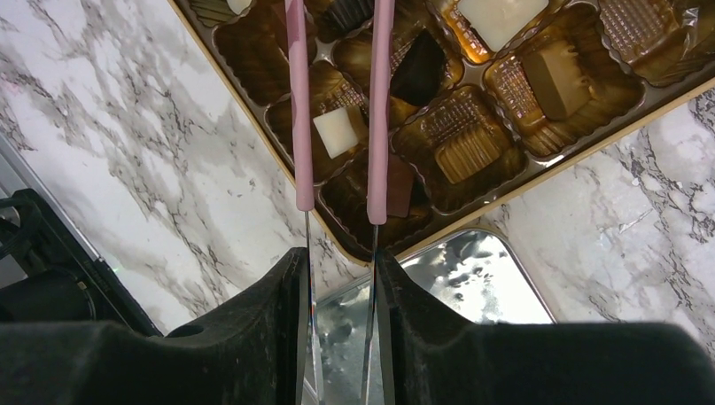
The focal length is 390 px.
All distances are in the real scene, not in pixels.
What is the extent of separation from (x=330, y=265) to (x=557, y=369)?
22.5 cm

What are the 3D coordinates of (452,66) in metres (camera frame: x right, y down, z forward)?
(0.042, -0.061, 0.172)

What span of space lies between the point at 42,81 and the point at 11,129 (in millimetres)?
62

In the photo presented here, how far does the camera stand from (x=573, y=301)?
208 millimetres

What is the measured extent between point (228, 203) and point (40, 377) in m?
0.243

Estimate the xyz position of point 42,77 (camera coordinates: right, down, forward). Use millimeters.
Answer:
(-240, -95, 290)

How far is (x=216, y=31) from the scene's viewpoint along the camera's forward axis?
0.175 m

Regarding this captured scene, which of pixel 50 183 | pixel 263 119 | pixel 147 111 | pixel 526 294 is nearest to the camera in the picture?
pixel 263 119

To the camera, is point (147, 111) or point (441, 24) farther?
point (147, 111)

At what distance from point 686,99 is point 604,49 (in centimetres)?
3.2

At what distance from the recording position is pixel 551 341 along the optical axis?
0.107 feet

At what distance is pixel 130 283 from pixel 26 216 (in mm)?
109

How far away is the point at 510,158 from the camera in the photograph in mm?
160

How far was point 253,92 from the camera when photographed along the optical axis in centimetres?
17.9

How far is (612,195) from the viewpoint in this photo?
7.42 inches

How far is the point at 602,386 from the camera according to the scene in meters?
0.030

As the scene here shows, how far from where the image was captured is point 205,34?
0.178 meters

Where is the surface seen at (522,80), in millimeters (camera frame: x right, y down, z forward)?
(69, -52, 162)

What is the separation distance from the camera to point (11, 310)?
0.273 metres

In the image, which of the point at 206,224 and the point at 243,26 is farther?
the point at 206,224

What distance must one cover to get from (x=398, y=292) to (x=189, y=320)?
26.8 centimetres

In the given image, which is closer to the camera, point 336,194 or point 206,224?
point 336,194

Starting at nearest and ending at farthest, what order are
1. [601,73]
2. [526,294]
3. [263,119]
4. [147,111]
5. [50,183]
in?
[601,73], [263,119], [526,294], [147,111], [50,183]
